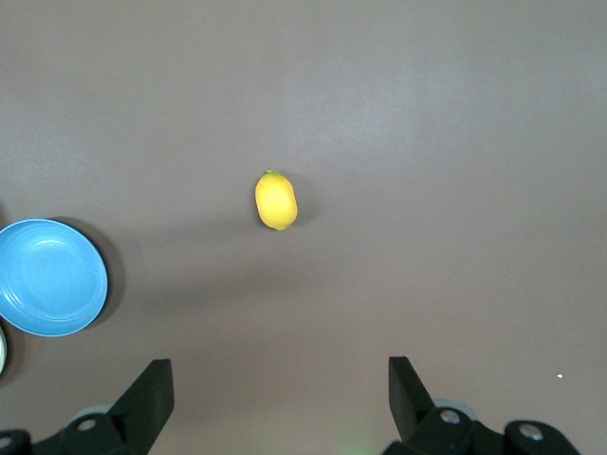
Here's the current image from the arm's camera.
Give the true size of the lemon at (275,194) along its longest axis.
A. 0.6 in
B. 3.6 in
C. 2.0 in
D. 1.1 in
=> B
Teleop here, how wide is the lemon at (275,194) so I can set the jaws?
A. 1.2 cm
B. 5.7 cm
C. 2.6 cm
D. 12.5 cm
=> B
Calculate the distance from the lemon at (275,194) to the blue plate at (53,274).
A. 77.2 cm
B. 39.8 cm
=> B
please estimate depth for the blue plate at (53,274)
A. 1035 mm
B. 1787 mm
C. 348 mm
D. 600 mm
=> D
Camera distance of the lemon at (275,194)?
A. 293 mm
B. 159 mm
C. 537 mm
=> C
